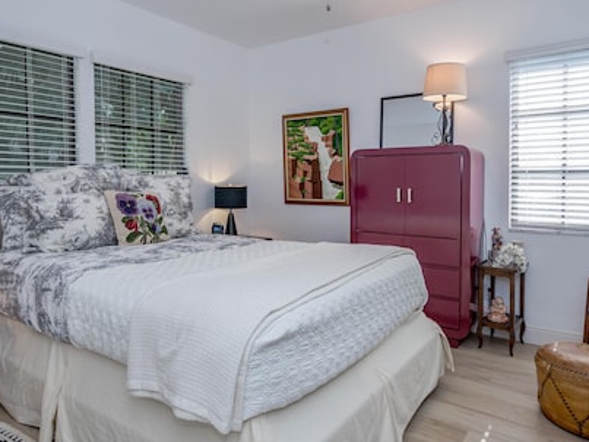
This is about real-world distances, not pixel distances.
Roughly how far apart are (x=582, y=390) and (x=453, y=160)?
5.67ft

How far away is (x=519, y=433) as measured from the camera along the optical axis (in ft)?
7.69

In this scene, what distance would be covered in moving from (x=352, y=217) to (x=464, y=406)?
1.75 m

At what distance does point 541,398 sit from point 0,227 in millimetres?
3326

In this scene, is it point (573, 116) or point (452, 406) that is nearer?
point (452, 406)

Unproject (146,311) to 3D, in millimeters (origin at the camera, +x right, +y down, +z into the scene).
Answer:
(-543, 330, 1675)

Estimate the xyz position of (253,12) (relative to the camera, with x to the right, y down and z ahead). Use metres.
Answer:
(-0.36, -1.78, 4.08)

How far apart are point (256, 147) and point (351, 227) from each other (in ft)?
5.72

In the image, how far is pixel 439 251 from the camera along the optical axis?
3576 millimetres

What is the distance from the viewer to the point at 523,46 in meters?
3.72

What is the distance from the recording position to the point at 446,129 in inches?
158

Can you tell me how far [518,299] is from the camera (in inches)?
150

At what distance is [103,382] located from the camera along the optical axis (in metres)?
1.91

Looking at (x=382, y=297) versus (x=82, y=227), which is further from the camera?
(x=82, y=227)

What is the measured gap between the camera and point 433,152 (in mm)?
3567

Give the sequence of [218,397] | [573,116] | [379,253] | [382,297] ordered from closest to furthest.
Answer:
[218,397] < [382,297] < [379,253] < [573,116]

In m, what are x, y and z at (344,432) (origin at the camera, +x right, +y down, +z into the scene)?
(0.18, 0.78, 1.73)

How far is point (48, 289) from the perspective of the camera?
214cm

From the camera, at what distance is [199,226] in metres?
4.60

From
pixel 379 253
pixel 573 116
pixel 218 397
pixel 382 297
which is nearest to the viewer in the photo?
pixel 218 397

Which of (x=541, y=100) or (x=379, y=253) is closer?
(x=379, y=253)

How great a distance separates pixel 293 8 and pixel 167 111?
4.65 feet

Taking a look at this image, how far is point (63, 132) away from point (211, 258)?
1.77m
